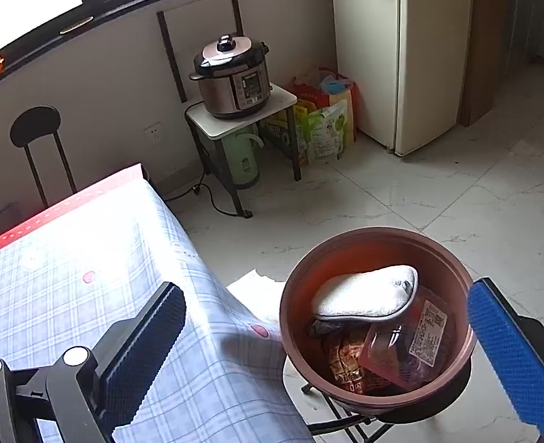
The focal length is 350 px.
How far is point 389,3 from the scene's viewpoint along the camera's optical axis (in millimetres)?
1089

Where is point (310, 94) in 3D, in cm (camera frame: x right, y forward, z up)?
(17.9, 159.6, 61.1)

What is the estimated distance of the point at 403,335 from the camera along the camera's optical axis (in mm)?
407

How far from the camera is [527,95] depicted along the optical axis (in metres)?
1.799

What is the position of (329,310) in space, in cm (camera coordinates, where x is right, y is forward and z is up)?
(7.4, 45.9, -12.1)

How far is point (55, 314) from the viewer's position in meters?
0.455

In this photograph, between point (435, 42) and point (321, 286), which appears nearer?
point (321, 286)

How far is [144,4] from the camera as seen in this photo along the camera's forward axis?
1.119 m

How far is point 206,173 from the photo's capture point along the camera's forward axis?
1737 mm

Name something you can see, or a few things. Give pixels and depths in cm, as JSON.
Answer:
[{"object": "fridge", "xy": [416, 20], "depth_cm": 109.2}, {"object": "label", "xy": [416, 342], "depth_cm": 39.1}, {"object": "brown round bin", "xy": [294, 332], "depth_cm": 43.3}, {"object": "black chair", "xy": [36, 127], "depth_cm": 101.6}, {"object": "pressure cooker", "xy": [229, 77], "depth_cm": 112.9}, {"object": "floor", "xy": [258, 288], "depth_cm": 127.8}]

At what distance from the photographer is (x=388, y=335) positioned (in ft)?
1.374

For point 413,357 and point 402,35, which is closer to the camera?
point 413,357

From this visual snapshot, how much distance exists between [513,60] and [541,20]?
592 millimetres

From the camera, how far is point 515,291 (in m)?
1.024

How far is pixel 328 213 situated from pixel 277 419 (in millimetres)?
1192

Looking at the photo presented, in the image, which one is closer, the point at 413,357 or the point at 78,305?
the point at 413,357

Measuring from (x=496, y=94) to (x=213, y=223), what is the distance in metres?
1.941

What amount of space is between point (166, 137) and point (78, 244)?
3.627 ft
